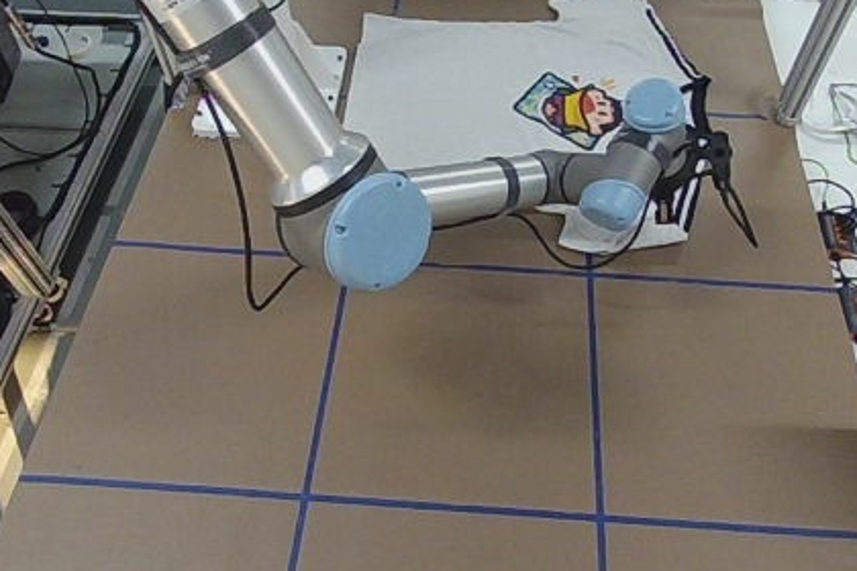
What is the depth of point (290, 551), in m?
0.983
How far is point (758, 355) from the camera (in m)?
1.153
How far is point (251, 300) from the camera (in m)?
1.195
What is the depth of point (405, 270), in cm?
74.4
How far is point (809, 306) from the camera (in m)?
1.202
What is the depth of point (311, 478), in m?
1.038
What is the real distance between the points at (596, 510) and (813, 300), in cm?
51.7
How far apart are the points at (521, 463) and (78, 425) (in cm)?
63.6
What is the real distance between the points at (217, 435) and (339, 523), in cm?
22.3
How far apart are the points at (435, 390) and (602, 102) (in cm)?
70.4
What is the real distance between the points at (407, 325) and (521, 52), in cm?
70.1
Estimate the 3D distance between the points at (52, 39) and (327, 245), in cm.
260.0
